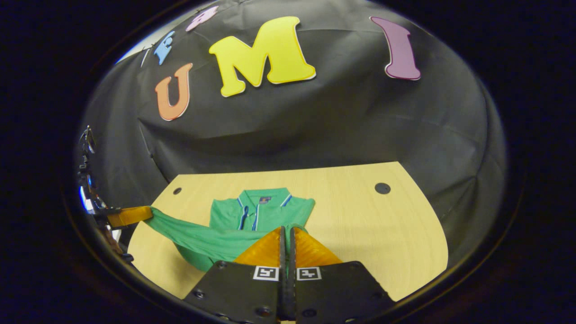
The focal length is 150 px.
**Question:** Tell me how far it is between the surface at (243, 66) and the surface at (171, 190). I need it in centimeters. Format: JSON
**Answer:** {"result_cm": 70.3}

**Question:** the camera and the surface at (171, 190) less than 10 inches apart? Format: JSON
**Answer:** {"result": false}

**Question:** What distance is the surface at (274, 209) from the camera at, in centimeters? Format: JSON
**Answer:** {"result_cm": 39.4}

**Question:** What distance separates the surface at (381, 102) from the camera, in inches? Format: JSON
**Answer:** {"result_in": 13.4}

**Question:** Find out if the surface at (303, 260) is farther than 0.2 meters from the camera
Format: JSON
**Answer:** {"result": false}

